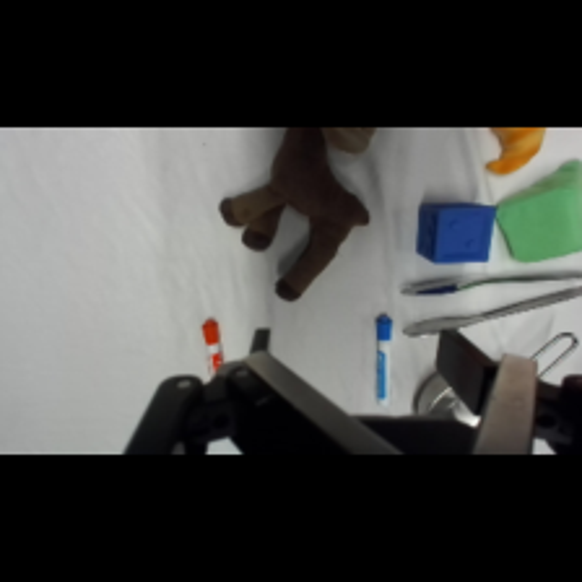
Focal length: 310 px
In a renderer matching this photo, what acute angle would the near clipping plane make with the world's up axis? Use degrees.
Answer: Roughly 74 deg.
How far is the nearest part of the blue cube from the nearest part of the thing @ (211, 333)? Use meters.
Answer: Roughly 0.252 metres.
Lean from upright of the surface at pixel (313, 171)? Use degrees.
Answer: Roughly 74 deg.
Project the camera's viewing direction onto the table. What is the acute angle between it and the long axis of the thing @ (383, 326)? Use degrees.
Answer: Roughly 2 deg.
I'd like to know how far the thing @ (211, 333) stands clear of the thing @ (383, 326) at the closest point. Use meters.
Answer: Roughly 0.196 metres.
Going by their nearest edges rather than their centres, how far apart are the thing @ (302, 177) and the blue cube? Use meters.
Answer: Roughly 0.059 metres.
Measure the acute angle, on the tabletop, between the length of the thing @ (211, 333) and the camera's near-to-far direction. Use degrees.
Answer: Roughly 2 deg.
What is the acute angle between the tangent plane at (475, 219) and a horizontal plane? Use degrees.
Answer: Roughly 1 deg.
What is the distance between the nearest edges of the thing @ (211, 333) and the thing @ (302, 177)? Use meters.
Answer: Roughly 0.094 metres.
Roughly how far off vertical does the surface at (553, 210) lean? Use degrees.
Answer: Roughly 68 deg.
